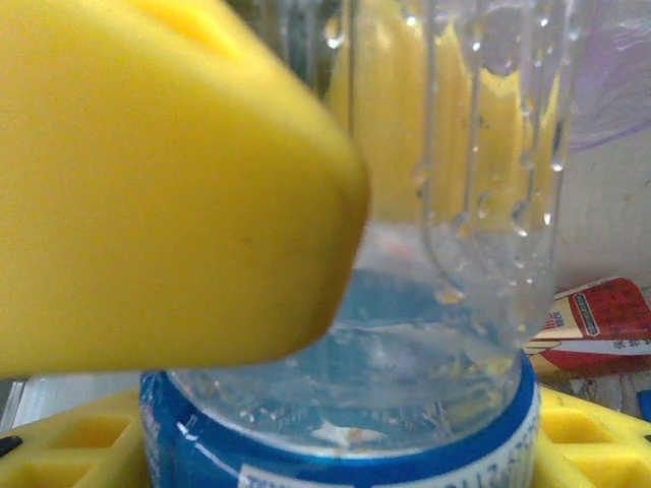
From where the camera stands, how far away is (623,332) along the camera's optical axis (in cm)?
28.5

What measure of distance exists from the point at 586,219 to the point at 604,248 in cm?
4.2

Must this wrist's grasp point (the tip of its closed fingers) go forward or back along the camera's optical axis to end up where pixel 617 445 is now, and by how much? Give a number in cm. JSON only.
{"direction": "back", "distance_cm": 3.4}

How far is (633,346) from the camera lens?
28.3 centimetres

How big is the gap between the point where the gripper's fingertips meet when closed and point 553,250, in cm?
29.6

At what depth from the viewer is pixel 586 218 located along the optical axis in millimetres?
281

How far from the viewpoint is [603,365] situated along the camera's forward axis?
0.30m

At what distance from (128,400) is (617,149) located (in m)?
0.26

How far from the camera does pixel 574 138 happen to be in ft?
0.73

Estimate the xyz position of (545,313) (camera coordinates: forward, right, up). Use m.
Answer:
(0.309, 0.172, -0.054)

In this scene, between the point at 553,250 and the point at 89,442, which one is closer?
the point at 89,442

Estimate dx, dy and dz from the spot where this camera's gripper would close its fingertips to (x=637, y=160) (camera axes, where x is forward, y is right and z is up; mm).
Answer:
(134, 178, 84)

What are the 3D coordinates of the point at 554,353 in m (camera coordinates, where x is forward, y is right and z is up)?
(0.306, 0.177, -0.085)

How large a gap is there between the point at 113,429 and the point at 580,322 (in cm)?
32.9

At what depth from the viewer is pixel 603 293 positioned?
305 millimetres

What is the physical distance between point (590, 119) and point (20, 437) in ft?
0.84

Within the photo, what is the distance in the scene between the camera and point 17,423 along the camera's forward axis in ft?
1.56

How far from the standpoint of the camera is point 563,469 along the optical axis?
0.180ft

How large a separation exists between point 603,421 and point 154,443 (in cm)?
7.6

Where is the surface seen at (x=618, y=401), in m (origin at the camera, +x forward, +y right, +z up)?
(0.316, 0.235, -0.126)

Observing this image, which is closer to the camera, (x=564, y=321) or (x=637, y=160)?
(x=637, y=160)

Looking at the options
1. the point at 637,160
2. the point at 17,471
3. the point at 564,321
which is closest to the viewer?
the point at 17,471

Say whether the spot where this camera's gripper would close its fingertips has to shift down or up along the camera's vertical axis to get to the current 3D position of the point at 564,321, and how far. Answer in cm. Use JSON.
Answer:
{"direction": "down", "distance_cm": 2.5}

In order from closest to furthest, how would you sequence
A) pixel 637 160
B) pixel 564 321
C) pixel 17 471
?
pixel 17 471 → pixel 637 160 → pixel 564 321

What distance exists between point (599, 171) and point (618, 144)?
0.02 metres

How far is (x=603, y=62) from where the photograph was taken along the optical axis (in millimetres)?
180
